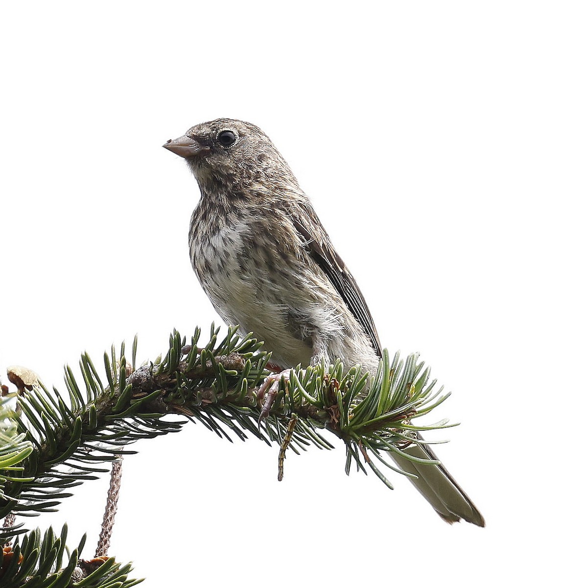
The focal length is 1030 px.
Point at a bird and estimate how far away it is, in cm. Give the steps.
Position in the image: (286, 274)
Edges: (189, 130), (450, 521)
Size in pixels = sqrt((450 - 189)**2 + (521 - 130)**2) = 470 px
Real size ~ 13.4 cm
Distance from the camera = focal length * real size / size in pixels = 1030 * 13.4 / 470 = 29.4 cm
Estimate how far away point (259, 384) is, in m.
0.215
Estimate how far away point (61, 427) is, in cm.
20.1
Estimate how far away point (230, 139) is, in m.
0.325
